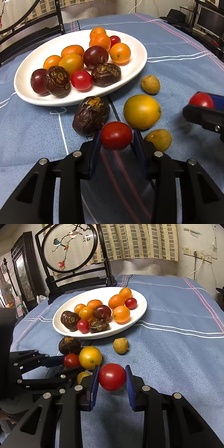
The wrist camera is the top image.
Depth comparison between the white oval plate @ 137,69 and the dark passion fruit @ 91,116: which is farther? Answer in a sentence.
Comparing the white oval plate @ 137,69 with the dark passion fruit @ 91,116, the object at greater depth is the white oval plate.
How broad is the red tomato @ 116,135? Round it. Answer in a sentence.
The real width of the red tomato @ 116,135 is roughly 3 cm.
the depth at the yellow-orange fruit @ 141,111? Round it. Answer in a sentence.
The camera is separated from the yellow-orange fruit @ 141,111 by 11 cm.
